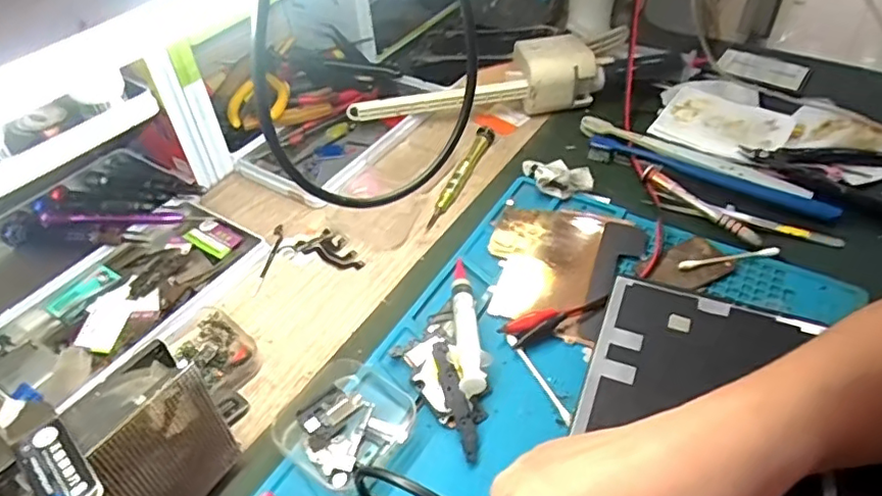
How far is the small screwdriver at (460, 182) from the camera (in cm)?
48.2
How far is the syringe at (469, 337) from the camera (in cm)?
36.0
